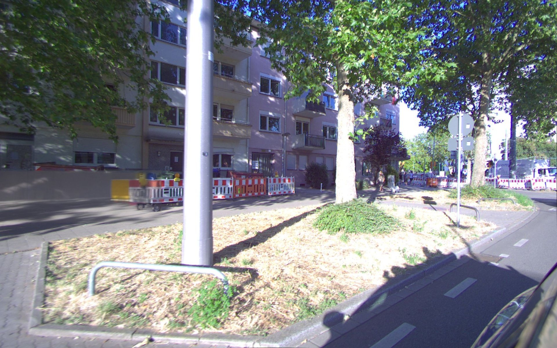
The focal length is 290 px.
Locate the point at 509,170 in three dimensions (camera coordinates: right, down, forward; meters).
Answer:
(31.42, -0.02, 38.57)

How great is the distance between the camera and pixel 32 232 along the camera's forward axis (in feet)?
22.6

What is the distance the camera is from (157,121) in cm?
1689

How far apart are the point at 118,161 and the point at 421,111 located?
20.7 metres

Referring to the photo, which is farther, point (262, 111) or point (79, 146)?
point (262, 111)

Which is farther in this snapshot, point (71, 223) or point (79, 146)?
point (79, 146)

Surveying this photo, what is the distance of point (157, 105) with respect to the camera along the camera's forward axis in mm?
17016

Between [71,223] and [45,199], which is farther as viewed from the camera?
[45,199]

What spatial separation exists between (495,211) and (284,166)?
575 inches

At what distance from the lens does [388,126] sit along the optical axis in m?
30.4

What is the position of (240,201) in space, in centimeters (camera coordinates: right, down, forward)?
(-160, 138, 1335)

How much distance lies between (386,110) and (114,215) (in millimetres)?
30643

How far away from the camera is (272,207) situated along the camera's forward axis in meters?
11.5

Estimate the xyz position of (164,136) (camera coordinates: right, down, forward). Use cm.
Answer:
(-653, -197, 1710)

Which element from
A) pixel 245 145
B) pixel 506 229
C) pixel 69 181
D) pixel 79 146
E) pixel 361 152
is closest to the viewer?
pixel 506 229

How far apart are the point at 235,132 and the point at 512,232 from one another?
1484 centimetres

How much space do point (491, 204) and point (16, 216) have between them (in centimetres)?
1736

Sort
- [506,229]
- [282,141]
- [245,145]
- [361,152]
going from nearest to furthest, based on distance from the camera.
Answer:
[506,229] < [245,145] < [282,141] < [361,152]

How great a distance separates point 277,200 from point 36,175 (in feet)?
30.4

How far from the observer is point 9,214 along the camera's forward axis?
817 centimetres

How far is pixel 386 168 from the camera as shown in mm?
28735

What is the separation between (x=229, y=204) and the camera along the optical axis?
12231 mm

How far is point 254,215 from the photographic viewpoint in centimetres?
865
